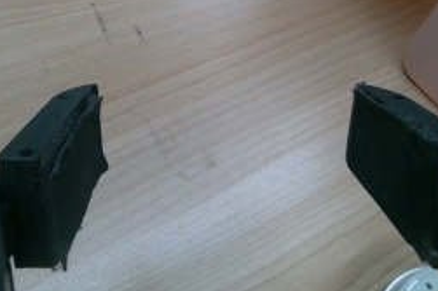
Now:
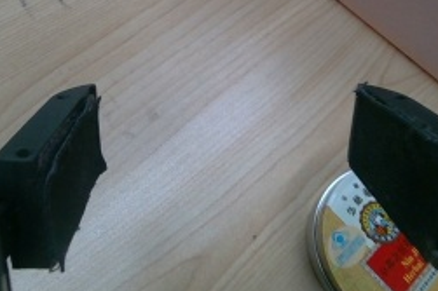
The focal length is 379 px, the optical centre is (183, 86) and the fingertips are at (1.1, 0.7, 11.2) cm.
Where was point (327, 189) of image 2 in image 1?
[391, 283]
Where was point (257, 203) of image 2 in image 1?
[308, 280]
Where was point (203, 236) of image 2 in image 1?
out of view
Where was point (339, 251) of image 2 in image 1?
out of view
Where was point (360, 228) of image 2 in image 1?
out of view
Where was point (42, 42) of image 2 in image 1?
[114, 68]
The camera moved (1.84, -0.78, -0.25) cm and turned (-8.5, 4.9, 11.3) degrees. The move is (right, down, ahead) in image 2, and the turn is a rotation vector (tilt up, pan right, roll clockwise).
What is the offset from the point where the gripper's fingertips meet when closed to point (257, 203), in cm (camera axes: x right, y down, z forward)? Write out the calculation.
Same point in image 1: (308, 280)
Lens distortion: small
With the camera's turn undone = (308, 280) rotated by (8.5, -4.9, -11.3) degrees = (294, 188)
Parallax in x = 294 - 257 = 37 px
Pixels from centre = 294 - 183 = 111 px
Depth = (focal length * move right - pixels from centre * move ahead) / parallax = (379 * 1.84 - 111 * (-0.25)) / 37 = (697.36 - (-27.75)) / 37 = 725.11 / 37 = 19.6 cm
Right of the camera = (x - centre x) * depth / focal length = (257 - 183) * 19.6 / 379 = 3.8 cm
Down from the camera = (y - centre y) * depth / focal length = (203 - 86) * 19.6 / 379 = 6.1 cm
From the fingertips = (right, down, depth) - fingertips = (3.8, 6.1, 19.6) - (1.1, 0.7, 11.2) = (2.7, 5.4, 8.4) cm
If I closed now, would that point be between the fingertips? no
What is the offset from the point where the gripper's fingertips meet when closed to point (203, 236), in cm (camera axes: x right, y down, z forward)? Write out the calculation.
Same point in image 1: out of view, so can't triangulate
Estimated depth ~ 17.9 cm
Right of the camera = (x - centre x) * depth / focal length = (203 - 183) * 17.9 / 379 = 0.9 cm
Down from the camera = (y - centre y) * depth / focal length = (236 - 86) * 17.9 / 379 = 7.1 cm
From the fingertips = (right, down, depth) - fingertips = (0.9, 7.1, 17.9) - (1.1, 0.7, 11.2) = (-0.2, 6.4, 6.7) cm
If I closed now, would that point be between the fingertips? no
